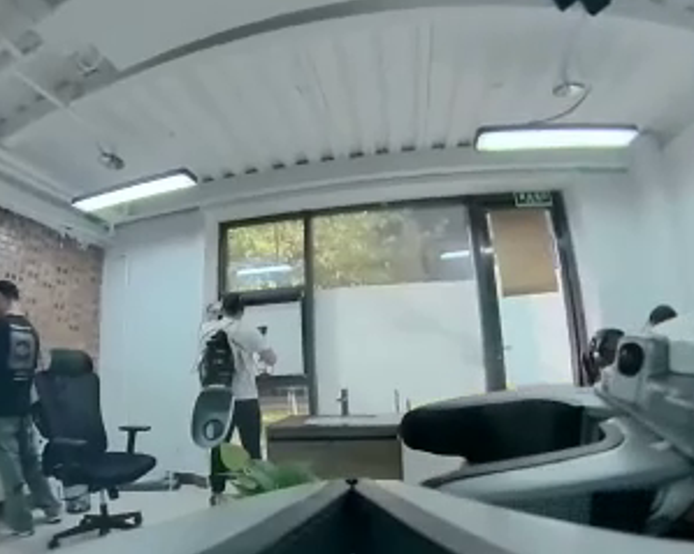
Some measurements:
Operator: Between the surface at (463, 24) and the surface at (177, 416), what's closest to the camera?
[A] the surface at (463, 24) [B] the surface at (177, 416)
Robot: A
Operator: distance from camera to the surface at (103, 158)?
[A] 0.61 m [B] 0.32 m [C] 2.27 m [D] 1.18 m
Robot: C
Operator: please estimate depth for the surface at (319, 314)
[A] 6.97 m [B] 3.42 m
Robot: B
